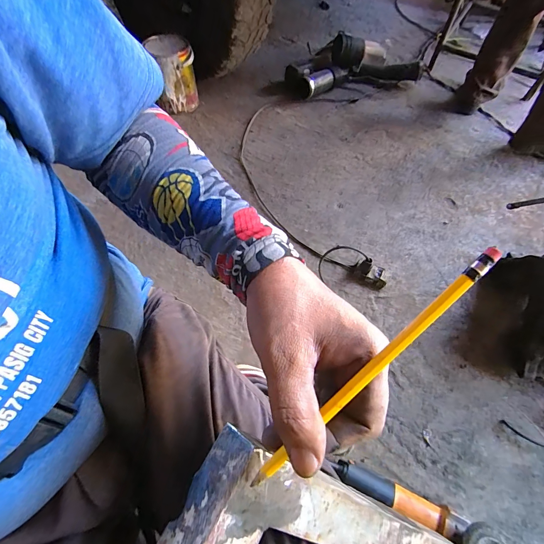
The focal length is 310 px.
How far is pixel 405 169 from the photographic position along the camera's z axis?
1079mm

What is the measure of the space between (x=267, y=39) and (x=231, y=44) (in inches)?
18.00

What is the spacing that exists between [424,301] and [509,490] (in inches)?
16.26

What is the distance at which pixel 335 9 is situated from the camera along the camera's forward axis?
1881 mm

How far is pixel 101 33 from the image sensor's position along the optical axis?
184 millimetres

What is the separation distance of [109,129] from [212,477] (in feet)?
0.816

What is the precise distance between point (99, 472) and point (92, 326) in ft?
0.428

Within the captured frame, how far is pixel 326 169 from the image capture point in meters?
1.048

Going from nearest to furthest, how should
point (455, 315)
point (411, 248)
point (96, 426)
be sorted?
point (96, 426) → point (455, 315) → point (411, 248)

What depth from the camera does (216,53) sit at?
4.530 ft

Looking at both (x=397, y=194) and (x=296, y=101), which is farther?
(x=296, y=101)

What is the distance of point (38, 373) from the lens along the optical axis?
19.3 centimetres

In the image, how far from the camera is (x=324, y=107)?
1.273 metres

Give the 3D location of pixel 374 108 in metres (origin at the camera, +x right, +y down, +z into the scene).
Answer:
(0.432, -0.688, 1.285)

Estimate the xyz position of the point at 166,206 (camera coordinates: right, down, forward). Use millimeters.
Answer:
(-82, -51, 237)

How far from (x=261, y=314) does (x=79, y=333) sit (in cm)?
14.1

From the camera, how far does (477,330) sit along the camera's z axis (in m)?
0.777

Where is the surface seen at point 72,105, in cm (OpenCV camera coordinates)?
(-12.4, -10.3, 19.0)

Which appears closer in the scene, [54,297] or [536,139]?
[54,297]

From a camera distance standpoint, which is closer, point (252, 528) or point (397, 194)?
point (252, 528)

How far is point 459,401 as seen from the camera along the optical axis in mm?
689

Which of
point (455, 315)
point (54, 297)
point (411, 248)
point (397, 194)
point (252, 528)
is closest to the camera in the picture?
point (252, 528)

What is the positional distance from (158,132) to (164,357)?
0.644 feet
